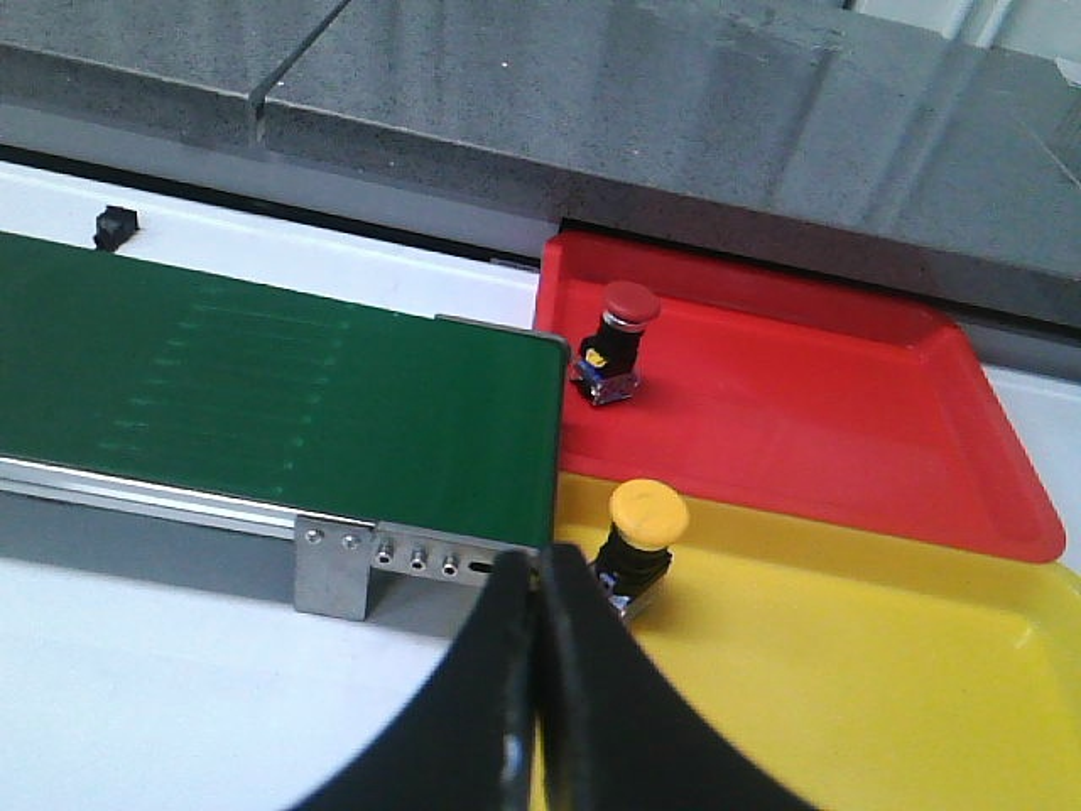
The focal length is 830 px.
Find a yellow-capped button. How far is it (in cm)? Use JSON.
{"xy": [651, 516], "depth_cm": 38.1}
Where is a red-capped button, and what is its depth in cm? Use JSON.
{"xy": [632, 303], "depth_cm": 50.3}
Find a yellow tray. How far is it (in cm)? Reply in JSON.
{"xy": [887, 671], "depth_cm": 42.8}
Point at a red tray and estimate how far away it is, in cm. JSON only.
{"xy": [804, 397], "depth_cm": 58.7}
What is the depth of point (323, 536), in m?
0.36
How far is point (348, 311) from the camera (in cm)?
45.5
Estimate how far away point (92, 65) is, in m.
0.56
